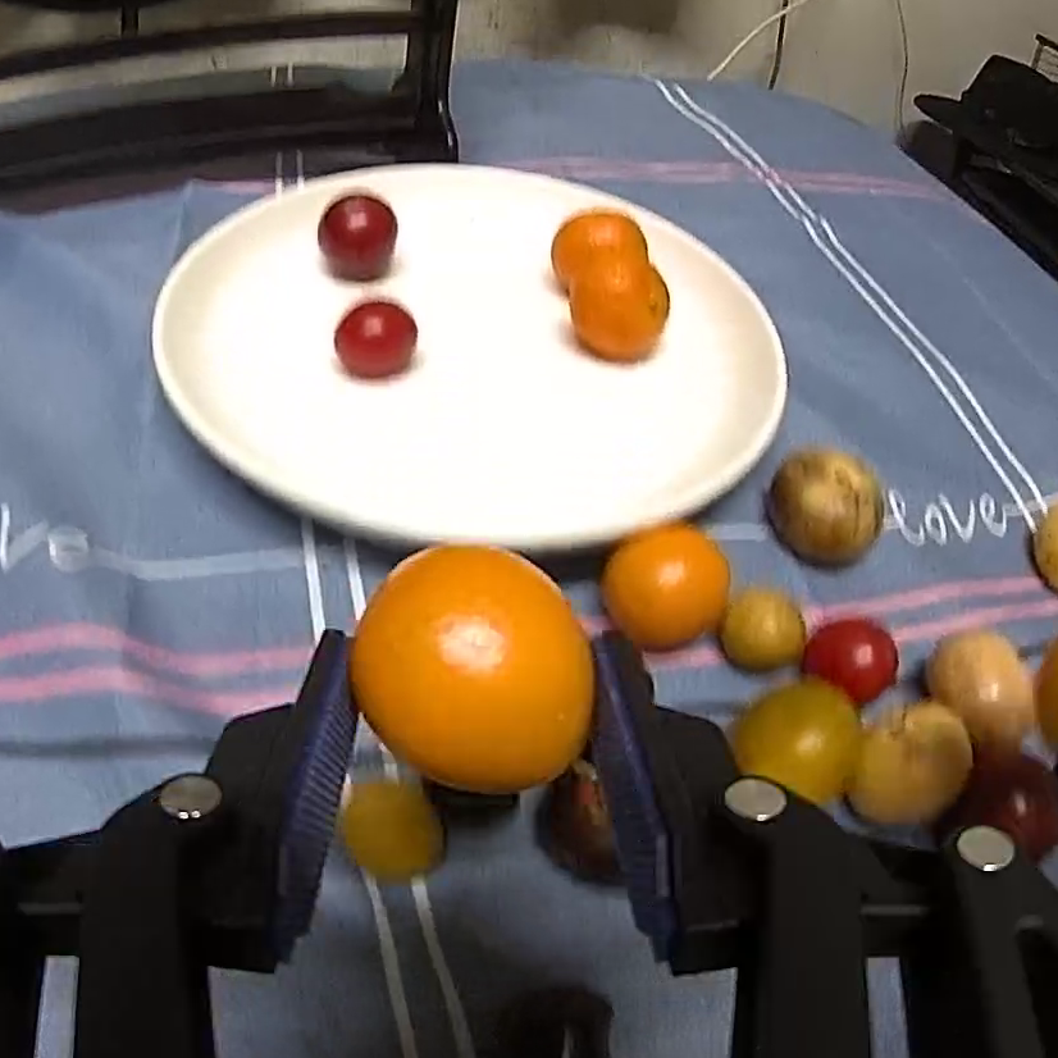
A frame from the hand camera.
Input: Length of the straight line joining the white plate at (507, 437) and the dark fruit at (379, 338) (cm)?
Output: 6.2
Input: How wide is the dark fruit at (379, 338) from the gripper's point of view (cm)?
Output: 3.2
Input: Report the point-to-point distance between the small orange at (664, 582) and the red tomato at (849, 651). Measure in cm.
Output: 6.5
Input: I'm about to grab the small orange at (664, 582). How wide is it (cm)?
Output: 4.0
Input: How far is the small orange at (664, 582) from where the picture was taken (cm)?
Output: 22.3
Input: Nearer to camera: the red tomato at (849, 651), or the white plate at (507, 437)?
Output: red tomato
